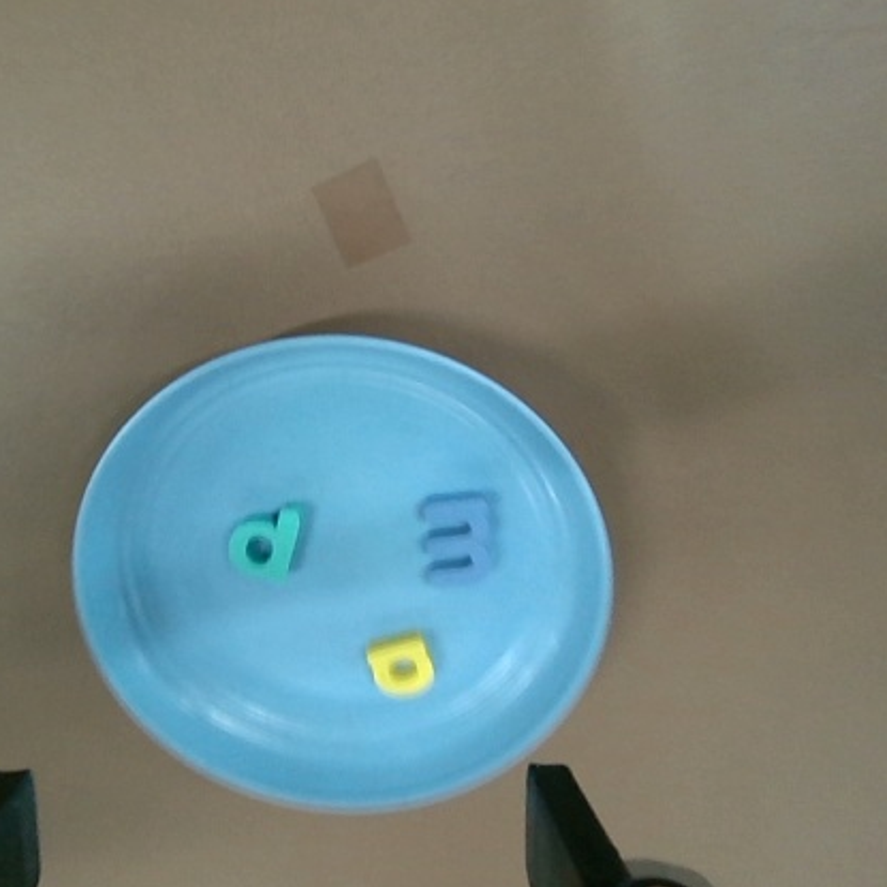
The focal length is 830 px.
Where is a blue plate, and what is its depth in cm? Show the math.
Pixel: (343, 556)
Opposite edges: (75, 572), (610, 572)
Apparent span = 610 - 75 = 535 px
True span ≈ 19.6 cm
Distance = focal length · true span / apparent span = 830 · 19.6 / 535 = 30.4 cm
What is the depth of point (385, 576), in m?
0.33
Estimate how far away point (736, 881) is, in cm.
37.6
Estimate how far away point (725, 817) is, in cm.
36.4
